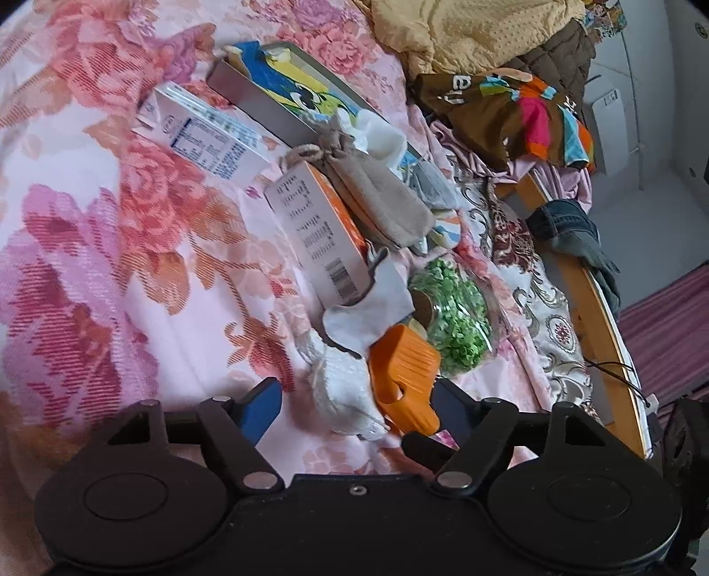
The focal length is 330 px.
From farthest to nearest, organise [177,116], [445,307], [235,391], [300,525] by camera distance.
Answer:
[445,307] > [177,116] > [235,391] > [300,525]

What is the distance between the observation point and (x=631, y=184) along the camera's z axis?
2.097 meters

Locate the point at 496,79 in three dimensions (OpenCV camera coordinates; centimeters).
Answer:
(37.7, -61.7, 69.3)

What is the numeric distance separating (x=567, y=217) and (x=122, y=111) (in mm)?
757

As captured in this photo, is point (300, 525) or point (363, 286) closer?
point (300, 525)

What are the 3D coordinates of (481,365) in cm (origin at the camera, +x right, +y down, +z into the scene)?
(16.8, 8.1, 42.8)

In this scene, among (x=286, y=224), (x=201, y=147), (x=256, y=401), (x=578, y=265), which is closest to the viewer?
(x=256, y=401)

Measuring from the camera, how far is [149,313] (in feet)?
0.415

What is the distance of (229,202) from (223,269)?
0.157ft

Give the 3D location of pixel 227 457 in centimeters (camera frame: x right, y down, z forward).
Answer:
(-3.0, 3.5, 6.7)

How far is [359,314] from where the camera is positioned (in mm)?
233

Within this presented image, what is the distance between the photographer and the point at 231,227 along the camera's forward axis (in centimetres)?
19.1

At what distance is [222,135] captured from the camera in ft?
0.682

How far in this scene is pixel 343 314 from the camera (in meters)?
0.223

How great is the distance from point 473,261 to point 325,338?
1.182 ft

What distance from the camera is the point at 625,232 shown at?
88.00 inches

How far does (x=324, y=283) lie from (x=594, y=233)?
2.340 feet

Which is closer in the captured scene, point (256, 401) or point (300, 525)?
point (300, 525)

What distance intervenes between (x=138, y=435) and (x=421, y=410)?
0.175 metres

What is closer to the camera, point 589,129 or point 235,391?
point 235,391

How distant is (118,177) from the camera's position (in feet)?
0.356

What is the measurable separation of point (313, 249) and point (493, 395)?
0.986ft

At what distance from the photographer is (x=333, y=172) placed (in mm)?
293
